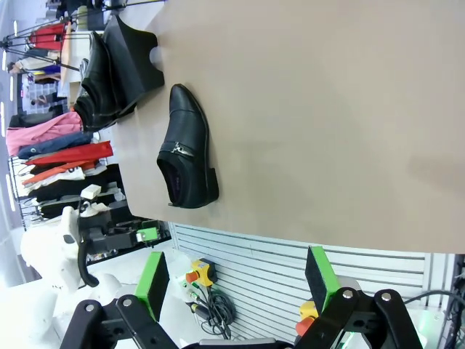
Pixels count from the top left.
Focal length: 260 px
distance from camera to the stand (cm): 58.5
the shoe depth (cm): 51.4
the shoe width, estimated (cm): 10.4
